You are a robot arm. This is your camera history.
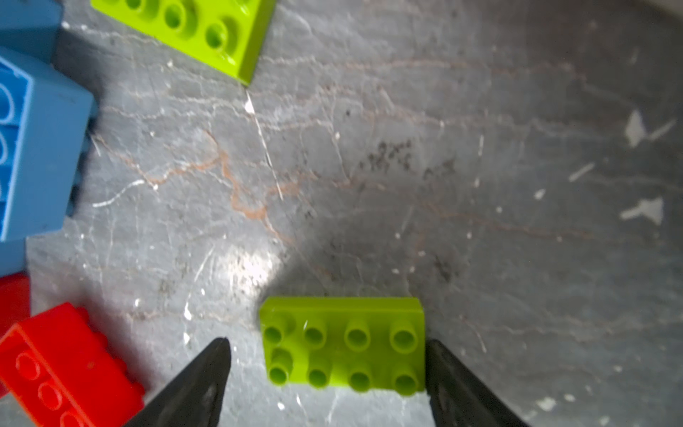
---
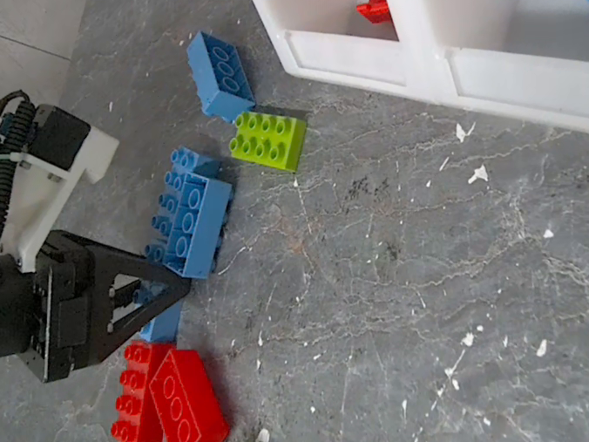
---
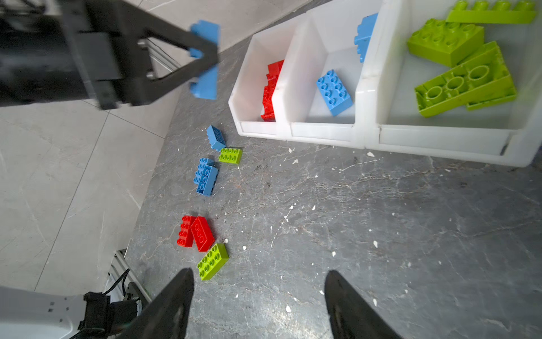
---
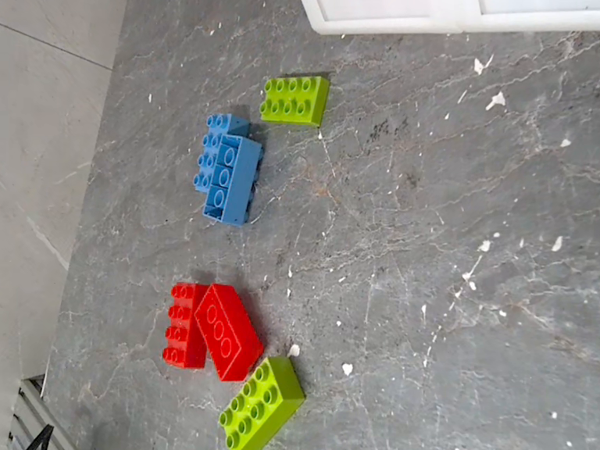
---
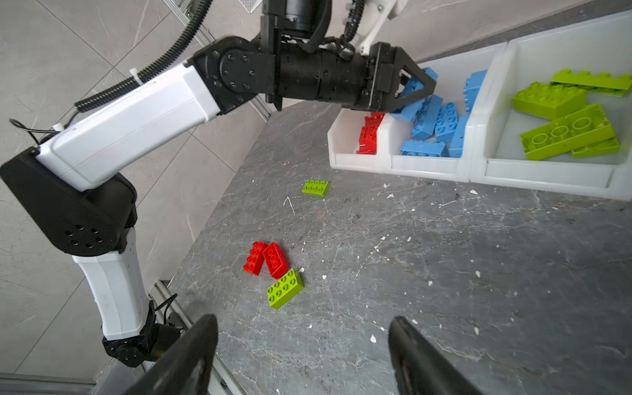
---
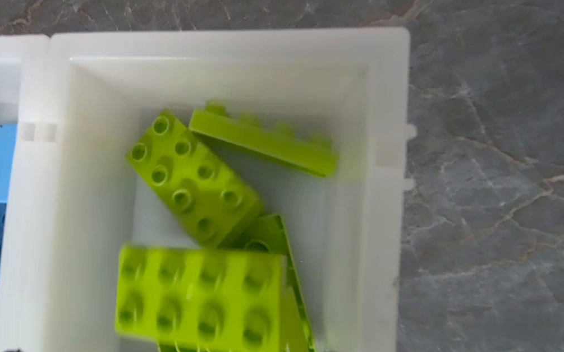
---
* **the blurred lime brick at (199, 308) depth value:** 14 cm
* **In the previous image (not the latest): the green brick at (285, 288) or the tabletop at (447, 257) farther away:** the green brick
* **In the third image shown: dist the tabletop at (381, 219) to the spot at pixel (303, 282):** 13 cm
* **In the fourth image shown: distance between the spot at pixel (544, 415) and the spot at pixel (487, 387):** 3 cm
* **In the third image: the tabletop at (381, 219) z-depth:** 22 cm
